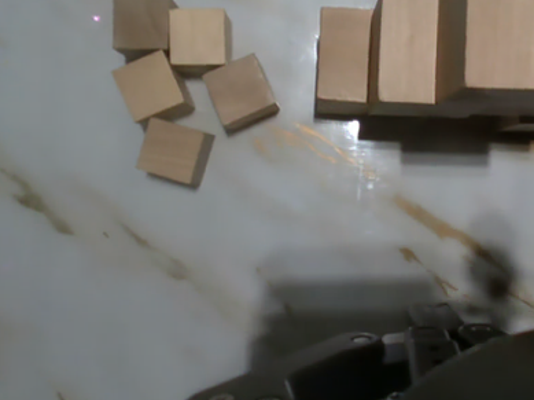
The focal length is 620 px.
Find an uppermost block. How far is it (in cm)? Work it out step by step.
Pixel: (140, 8)
Opposite edges: (113, 26), (168, 26)
Size in the image = 168 − 113 = 55 px
True size ≈ 2.9 cm
Depth = focal length × true size ÷ size in the image = 620 × 2.9 ÷ 55 = 32.7 cm
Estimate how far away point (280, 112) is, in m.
0.357
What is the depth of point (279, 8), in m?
0.358
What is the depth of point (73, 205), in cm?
35.5
